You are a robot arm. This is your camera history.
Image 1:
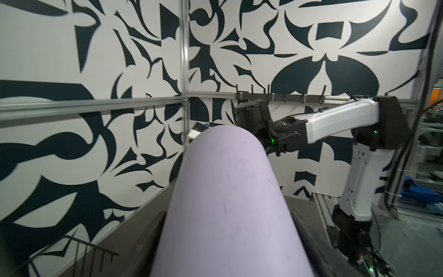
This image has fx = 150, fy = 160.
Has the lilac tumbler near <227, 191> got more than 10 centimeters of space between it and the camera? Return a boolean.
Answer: False
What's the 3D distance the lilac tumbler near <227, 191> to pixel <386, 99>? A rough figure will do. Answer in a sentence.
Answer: The segment joining the lilac tumbler near <227, 191> and pixel <386, 99> has a length of 46 centimeters.
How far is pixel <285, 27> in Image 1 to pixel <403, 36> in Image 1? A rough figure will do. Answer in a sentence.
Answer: Measured in 3D, the distance from pixel <285, 27> in Image 1 to pixel <403, 36> in Image 1 is 43 centimeters.
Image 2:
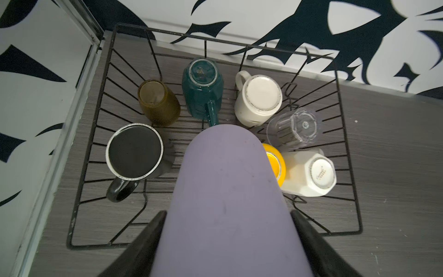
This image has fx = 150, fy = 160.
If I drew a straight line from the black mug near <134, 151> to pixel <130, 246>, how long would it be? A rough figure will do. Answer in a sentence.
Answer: The estimated distance from pixel <130, 246> to the black mug near <134, 151> is 19 centimeters.
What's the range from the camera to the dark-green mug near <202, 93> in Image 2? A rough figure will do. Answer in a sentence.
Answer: The z-distance from the camera to the dark-green mug near <202, 93> in Image 2 is 25 centimeters.
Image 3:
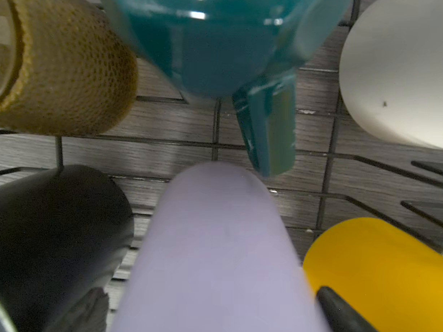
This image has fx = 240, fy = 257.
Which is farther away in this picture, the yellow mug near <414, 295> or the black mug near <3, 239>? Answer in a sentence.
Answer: Of the yellow mug near <414, 295> and the black mug near <3, 239>, the one sitting further away is the yellow mug.
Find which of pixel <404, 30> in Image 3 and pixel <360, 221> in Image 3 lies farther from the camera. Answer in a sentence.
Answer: Between pixel <404, 30> in Image 3 and pixel <360, 221> in Image 3, the more distant from the lens is pixel <360, 221> in Image 3.
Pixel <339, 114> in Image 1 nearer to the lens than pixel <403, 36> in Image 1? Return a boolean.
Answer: True
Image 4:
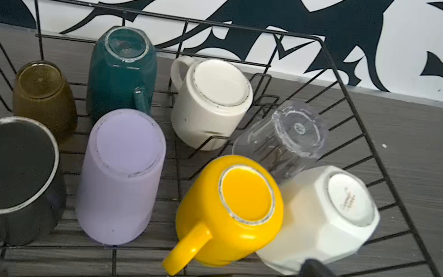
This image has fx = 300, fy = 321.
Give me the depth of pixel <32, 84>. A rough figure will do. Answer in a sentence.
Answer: The distance from the camera to pixel <32, 84> comes out to 27 centimeters.
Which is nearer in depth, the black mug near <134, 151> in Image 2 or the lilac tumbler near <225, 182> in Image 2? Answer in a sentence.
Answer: Measured from the camera, the closer of the black mug near <134, 151> in Image 2 and the lilac tumbler near <225, 182> in Image 2 is the lilac tumbler.
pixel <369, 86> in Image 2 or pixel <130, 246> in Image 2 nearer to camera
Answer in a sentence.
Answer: Comparing how far pixel <369, 86> in Image 2 and pixel <130, 246> in Image 2 are from the camera, the nearer is pixel <130, 246> in Image 2.
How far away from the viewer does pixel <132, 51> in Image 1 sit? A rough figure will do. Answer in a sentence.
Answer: The distance from the camera to pixel <132, 51> in Image 1 is 60 centimeters.
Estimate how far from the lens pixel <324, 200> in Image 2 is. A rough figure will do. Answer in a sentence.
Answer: The depth at pixel <324, 200> in Image 2 is 39 centimeters.
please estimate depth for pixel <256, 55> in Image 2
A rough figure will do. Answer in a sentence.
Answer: The depth at pixel <256, 55> in Image 2 is 45 centimeters.
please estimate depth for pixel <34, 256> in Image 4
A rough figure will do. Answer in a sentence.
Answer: From where the picture was taken, pixel <34, 256> in Image 4 is about 28 centimeters away.
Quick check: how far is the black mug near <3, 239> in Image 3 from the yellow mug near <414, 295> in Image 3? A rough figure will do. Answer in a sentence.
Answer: distance from the black mug near <3, 239> in Image 3 to the yellow mug near <414, 295> in Image 3 is roughly 16 centimeters
